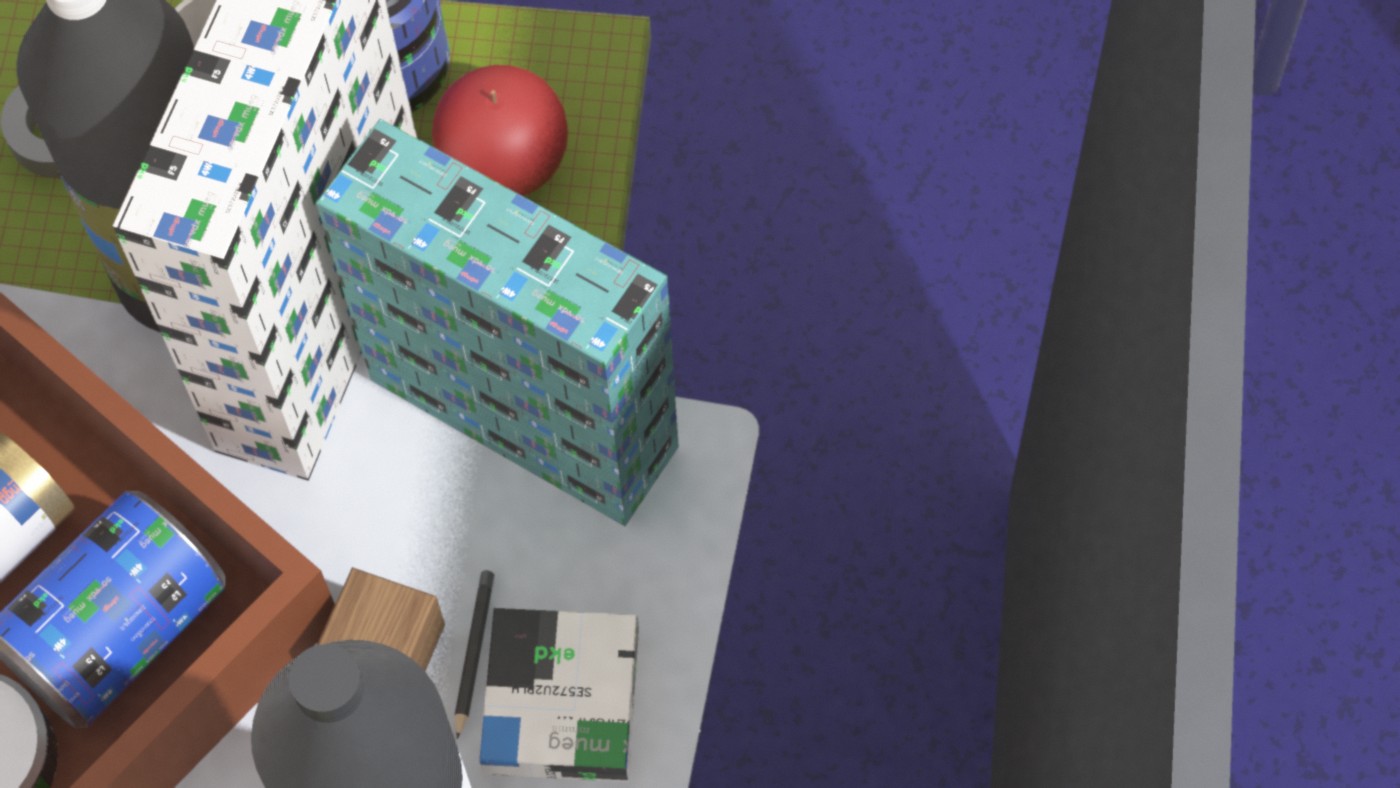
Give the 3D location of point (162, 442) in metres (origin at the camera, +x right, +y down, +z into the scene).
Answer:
(-0.284, 0.026, 1.528)

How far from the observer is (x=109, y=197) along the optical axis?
1484 millimetres

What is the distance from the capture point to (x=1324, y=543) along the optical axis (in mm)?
2337

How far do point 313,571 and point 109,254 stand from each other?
0.702 ft

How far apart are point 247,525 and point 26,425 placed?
182 mm

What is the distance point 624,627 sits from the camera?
1532 mm

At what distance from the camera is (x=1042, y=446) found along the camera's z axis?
6.430 ft

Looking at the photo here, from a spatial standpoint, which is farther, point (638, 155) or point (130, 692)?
point (638, 155)

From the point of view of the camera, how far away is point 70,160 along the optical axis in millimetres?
1457

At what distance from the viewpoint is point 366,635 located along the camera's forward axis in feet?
4.955

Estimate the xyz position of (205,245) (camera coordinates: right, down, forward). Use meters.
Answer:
(-0.231, -0.069, 1.348)

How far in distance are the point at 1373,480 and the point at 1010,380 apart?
306 mm

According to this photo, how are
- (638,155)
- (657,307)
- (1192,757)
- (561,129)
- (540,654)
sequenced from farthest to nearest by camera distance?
1. (638,155)
2. (561,129)
3. (540,654)
4. (657,307)
5. (1192,757)

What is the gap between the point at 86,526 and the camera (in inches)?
62.50

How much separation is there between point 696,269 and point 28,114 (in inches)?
33.93

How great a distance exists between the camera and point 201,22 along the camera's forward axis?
63.76 inches

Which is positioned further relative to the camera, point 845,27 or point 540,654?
point 845,27
